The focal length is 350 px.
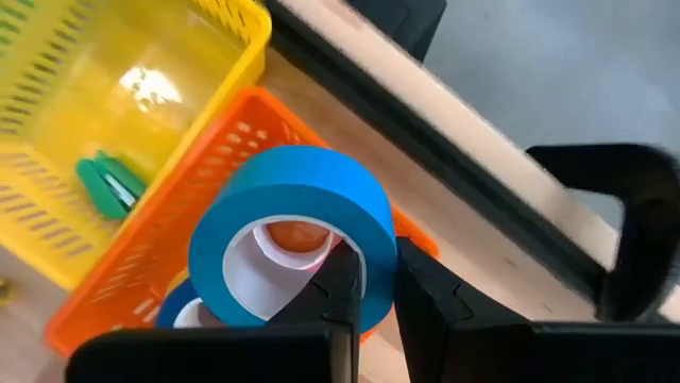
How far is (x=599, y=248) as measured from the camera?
0.192m

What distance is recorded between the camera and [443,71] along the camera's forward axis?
1014 millimetres

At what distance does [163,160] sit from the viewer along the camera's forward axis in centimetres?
20.2

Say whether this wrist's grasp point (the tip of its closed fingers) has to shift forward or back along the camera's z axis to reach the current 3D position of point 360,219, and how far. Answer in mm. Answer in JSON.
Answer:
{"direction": "back", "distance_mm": 23}

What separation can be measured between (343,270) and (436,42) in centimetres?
106.8

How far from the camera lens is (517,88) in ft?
3.329

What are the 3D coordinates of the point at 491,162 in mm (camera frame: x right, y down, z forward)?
(80, -17, 191)

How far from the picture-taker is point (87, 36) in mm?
191

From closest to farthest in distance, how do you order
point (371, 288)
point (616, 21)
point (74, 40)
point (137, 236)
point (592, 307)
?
1. point (371, 288)
2. point (137, 236)
3. point (74, 40)
4. point (592, 307)
5. point (616, 21)

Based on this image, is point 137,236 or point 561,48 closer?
point 137,236

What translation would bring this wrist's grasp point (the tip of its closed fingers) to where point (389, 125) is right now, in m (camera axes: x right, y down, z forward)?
(0.012, -0.054, 0.074)

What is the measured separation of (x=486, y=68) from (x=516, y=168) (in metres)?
0.941

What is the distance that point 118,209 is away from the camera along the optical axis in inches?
7.48

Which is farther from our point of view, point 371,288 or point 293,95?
point 293,95

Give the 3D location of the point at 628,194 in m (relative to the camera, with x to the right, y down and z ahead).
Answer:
(0.151, 0.001, 0.182)

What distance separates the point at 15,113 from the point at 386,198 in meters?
0.217

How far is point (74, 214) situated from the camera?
0.606 feet

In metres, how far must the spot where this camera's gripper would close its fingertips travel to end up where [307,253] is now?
0.028

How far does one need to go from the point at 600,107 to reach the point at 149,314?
123.8 centimetres

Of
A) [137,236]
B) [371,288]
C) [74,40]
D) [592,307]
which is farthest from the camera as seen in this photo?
[592,307]

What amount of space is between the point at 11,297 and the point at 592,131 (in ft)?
4.166

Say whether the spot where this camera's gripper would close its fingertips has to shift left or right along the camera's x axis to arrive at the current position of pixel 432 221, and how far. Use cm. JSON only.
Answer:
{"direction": "right", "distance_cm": 4.1}

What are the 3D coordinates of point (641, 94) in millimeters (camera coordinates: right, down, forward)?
(874, -291, 1012)

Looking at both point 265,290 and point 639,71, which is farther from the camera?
point 639,71

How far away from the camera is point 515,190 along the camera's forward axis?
18.9cm

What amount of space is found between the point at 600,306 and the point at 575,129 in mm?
1025

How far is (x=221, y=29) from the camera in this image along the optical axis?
190mm
